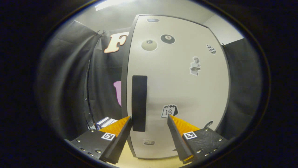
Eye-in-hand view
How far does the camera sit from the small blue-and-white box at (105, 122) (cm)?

41.2 cm.

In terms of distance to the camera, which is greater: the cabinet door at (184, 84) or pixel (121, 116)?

Pixel (121, 116).

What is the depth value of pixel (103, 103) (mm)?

630 mm.

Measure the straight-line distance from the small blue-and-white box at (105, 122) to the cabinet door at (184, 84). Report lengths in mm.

553 mm.

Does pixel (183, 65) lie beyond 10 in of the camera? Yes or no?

No.

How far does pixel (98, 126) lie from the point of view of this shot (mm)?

357 mm.

